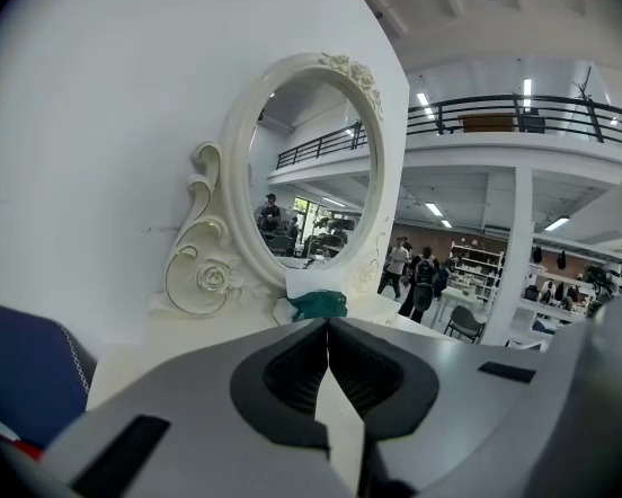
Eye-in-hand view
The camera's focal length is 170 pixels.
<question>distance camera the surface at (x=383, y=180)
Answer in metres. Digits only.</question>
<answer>0.529</answer>
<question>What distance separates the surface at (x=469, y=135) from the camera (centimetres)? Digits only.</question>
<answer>149.9</answer>
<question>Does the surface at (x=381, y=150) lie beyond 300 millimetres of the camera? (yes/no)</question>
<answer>Yes</answer>
